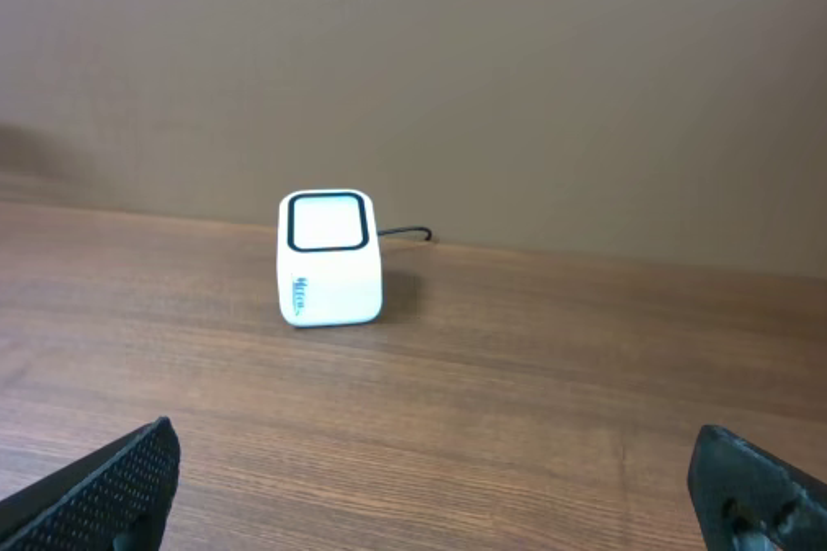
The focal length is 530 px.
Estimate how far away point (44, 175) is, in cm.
70.6
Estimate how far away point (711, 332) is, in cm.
48.4
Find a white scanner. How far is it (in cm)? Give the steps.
Position in the image: (329, 255)
Edge pixels: (278, 258), (379, 258)
Size in the image = 379 − 278 = 101 px
Real size ≈ 8.7 cm
Depth = focal length × real size / size in the image = 530 × 8.7 / 101 = 45.7 cm
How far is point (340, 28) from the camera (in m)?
0.56
